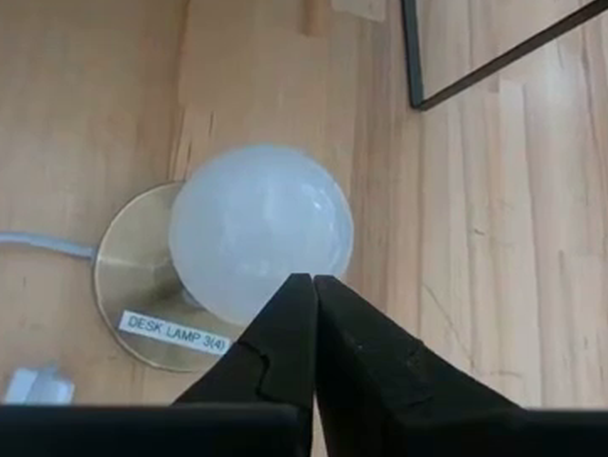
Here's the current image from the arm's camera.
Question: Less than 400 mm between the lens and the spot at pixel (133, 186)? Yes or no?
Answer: Yes.

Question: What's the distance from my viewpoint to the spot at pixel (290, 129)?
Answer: 329 mm.

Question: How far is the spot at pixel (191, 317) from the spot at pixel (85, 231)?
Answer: 69 mm.

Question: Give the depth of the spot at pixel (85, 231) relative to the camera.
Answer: 271 mm.

